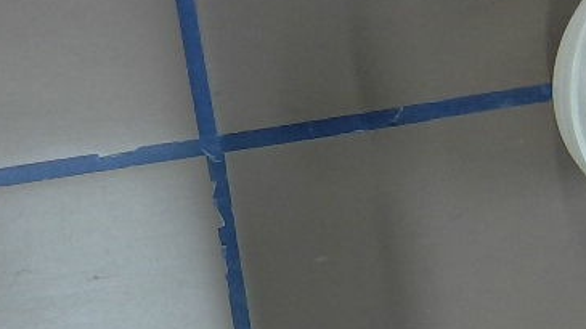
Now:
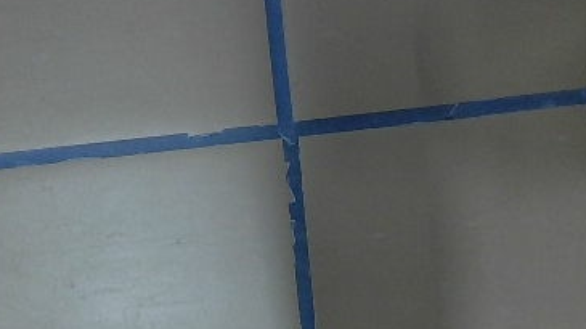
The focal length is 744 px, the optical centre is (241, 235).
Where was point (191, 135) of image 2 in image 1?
[102, 156]
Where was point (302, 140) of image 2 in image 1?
[229, 156]
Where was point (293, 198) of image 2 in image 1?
[222, 221]
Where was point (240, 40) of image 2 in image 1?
[150, 46]
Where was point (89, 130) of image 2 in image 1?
out of view
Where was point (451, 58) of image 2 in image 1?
[394, 56]
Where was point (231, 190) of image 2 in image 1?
[152, 216]
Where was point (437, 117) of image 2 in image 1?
[380, 124]
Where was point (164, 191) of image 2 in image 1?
[75, 221]
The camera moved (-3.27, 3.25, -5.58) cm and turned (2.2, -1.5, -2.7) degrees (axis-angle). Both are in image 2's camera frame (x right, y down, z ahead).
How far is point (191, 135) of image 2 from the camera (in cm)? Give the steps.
In image 1: (102, 156)
Lens distortion: small
Corrected for the turn = (102, 156) rotated by (-2.2, 1.5, 2.7) degrees = (126, 179)
Disparity in x = 126 - 191 = -65 px
Pixels from centre = 126 - 241 = -115 px
Depth = (focal length * move right - pixels from centre * move ahead) / disparity = (744 * (-3.27) - (-115) * (-5.58)) / (-65) = (-2432.88 - 641.7) / (-65) = -3074.58 / (-65) = 47.3 cm
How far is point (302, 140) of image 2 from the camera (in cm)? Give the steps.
In image 1: (229, 156)
Lens distortion: small
Corrected for the turn = (229, 156) rotated by (-2.2, 1.5, 2.7) degrees = (252, 185)
Disparity in x = 252 - 302 = -50 px
Pixels from centre = 252 - 241 = 11 px
Depth = (focal length * move right - pixels from centre * move ahead) / disparity = (744 * (-3.27) - 11 * (-5.58)) / (-50) = (-2432.88 - (-61.38)) / (-50) = -2371.5 / (-50) = 47.4 cm
